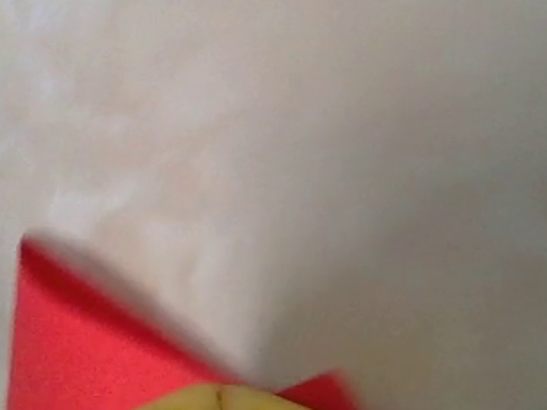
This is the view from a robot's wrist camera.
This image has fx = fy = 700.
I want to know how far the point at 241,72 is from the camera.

Approx. 9.1 cm.

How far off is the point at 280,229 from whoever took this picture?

Approx. 9.0 cm.

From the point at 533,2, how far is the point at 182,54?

Approx. 4.9 cm.

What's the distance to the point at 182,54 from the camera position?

Approx. 9.8 cm.

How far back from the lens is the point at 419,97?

Approx. 7.5 cm.

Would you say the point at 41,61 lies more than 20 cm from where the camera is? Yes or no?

No.

